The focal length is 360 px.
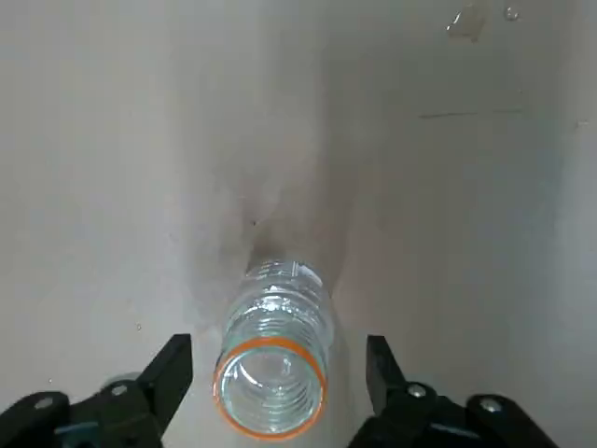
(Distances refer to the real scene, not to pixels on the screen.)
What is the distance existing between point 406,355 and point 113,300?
193 millimetres

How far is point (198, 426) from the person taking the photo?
247 mm

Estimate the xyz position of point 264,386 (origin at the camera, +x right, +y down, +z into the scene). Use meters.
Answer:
(-0.014, 0.060, 0.137)

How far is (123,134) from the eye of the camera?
0.21 m

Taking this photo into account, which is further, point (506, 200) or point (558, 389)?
point (558, 389)

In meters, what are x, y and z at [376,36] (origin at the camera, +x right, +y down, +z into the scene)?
(0.043, -0.108, 0.201)

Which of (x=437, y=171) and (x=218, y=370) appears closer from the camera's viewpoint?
(x=218, y=370)

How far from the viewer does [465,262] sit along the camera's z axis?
0.22m

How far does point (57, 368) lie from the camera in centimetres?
24.1

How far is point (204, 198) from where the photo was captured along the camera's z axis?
0.22m

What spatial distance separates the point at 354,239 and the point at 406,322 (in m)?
0.06

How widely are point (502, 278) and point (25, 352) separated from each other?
1.031 ft

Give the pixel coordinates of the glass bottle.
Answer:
(272, 358)

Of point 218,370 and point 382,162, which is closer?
point 218,370

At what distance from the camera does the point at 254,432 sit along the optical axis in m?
0.14

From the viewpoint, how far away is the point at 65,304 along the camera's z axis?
23.3 centimetres

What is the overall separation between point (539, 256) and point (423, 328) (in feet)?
0.28

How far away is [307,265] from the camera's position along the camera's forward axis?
0.738 ft
